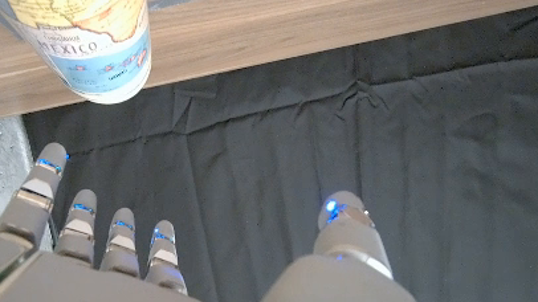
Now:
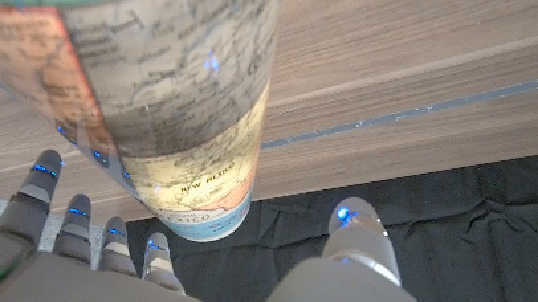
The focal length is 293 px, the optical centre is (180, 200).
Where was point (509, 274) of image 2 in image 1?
[364, 142]
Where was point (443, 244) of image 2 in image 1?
[322, 121]
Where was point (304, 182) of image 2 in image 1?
[210, 59]
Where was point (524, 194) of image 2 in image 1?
[383, 74]
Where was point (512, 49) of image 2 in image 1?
out of view
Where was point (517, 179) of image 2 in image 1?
[380, 61]
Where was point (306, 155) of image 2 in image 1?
[208, 21]
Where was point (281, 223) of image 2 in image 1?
[193, 109]
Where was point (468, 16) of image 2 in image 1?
out of view
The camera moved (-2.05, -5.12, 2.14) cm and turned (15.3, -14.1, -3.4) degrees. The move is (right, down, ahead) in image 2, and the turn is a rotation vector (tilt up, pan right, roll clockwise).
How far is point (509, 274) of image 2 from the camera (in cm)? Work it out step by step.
Match in image 1: (364, 142)
Lens distortion: small, but non-square pixels can throw off triangulation
Estimated depth: about 52.9 cm
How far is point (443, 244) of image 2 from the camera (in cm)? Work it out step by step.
Match in image 1: (322, 121)
Lens distortion: small, but non-square pixels can throw off triangulation
Estimated depth: about 56.0 cm
